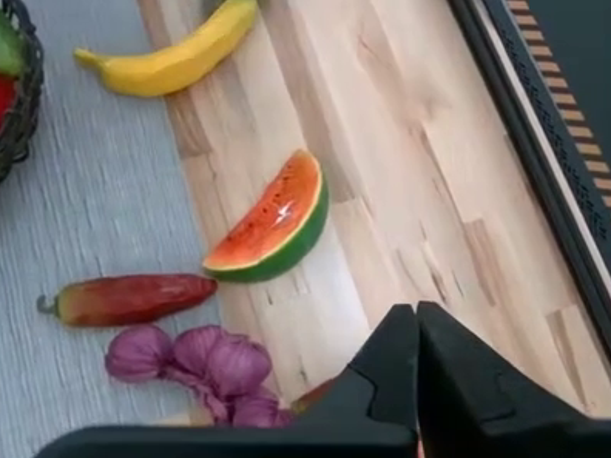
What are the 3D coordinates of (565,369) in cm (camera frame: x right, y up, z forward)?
(26.2, -14.2, 47.1)

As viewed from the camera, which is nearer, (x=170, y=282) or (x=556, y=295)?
(x=170, y=282)

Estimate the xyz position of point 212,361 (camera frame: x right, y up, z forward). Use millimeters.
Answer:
(-69, -100, 383)

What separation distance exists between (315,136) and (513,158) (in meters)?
0.224

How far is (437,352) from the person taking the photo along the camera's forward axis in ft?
0.254

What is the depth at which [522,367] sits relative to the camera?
46.9 cm

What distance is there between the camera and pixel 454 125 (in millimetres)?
547

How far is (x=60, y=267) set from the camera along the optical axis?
18.20 inches

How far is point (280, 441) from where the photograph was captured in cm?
3.4

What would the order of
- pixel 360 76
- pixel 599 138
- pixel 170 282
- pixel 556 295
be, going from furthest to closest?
pixel 599 138
pixel 360 76
pixel 556 295
pixel 170 282

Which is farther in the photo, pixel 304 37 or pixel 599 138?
pixel 599 138

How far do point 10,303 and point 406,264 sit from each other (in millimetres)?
355

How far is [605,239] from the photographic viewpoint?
2.698 ft

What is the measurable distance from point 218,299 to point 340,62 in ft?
0.957

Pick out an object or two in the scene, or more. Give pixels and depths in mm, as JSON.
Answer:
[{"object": "watermelon slice", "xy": [273, 224], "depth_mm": 464}]

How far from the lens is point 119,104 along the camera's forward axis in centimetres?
51.6

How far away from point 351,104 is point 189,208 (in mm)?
205

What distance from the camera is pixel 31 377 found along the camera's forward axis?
0.433 m
